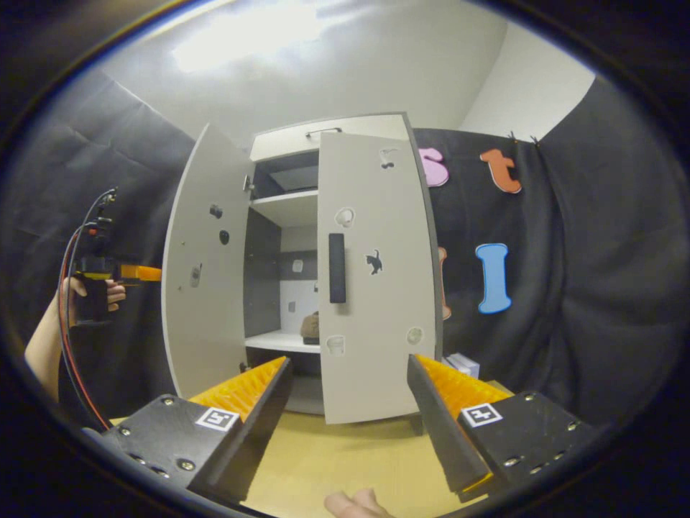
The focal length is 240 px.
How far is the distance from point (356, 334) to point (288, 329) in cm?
47.0

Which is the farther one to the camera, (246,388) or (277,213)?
(277,213)

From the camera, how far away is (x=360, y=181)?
48.4 centimetres

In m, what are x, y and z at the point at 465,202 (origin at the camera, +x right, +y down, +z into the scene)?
(0.493, -0.266, 0.829)

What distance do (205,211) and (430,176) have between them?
840mm

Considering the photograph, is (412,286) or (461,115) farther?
(461,115)

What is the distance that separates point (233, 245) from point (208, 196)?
164 millimetres

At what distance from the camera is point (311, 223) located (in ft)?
2.790

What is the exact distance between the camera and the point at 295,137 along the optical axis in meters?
0.635

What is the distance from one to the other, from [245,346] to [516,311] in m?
0.990

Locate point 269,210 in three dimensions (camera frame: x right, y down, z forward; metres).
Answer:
(-0.240, -0.175, 0.689)

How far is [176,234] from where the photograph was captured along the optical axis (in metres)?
0.345

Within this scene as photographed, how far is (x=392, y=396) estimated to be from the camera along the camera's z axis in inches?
15.55

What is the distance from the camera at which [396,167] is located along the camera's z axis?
52.2 cm

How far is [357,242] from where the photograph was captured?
0.456 meters

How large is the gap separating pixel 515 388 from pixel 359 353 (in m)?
0.916

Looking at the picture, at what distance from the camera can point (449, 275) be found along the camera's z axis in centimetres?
80.7

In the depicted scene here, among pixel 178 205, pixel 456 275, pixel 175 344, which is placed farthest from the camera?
pixel 456 275

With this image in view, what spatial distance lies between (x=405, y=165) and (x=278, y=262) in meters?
0.576

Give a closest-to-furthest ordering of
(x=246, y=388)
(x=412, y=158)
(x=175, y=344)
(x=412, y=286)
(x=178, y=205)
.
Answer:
(x=246, y=388)
(x=175, y=344)
(x=178, y=205)
(x=412, y=286)
(x=412, y=158)

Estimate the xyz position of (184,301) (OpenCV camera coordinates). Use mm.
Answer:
(-305, 90, 352)

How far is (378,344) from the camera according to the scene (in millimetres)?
419

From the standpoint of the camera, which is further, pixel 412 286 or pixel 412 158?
pixel 412 158
